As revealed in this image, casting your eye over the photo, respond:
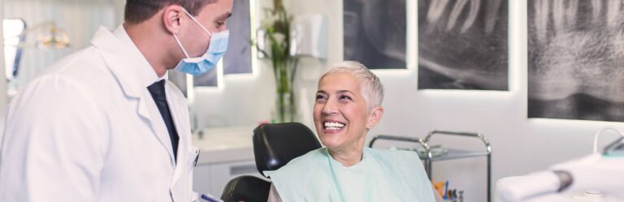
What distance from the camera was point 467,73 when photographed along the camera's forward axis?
317cm

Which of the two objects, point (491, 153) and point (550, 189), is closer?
point (550, 189)

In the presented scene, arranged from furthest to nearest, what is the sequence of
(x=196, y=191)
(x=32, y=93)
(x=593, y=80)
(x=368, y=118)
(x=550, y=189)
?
(x=196, y=191) > (x=593, y=80) > (x=368, y=118) > (x=32, y=93) > (x=550, y=189)

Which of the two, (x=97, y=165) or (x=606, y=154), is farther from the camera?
(x=97, y=165)

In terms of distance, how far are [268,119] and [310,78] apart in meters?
0.35

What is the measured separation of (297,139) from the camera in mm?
2229

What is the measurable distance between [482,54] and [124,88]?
2.13 m

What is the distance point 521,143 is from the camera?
9.71 feet

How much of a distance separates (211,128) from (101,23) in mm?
829

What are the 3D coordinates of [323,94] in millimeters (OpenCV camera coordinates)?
(36, -20, 2051)

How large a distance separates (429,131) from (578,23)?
1.02m

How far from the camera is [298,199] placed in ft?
6.36

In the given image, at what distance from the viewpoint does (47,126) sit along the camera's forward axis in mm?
1123

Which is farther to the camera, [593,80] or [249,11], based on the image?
[249,11]

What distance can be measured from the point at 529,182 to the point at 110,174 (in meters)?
0.85

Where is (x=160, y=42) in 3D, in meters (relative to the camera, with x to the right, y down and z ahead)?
(-0.31, -0.12, 1.36)

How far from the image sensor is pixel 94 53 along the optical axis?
1.31 m

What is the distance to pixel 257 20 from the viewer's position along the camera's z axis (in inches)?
152

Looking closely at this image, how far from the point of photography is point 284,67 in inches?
157

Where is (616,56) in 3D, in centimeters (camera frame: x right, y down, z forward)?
(116, -17, 255)

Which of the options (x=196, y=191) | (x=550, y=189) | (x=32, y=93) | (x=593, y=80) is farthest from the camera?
(x=196, y=191)

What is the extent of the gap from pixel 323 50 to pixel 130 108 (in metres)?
2.70

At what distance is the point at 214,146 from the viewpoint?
11.5 feet
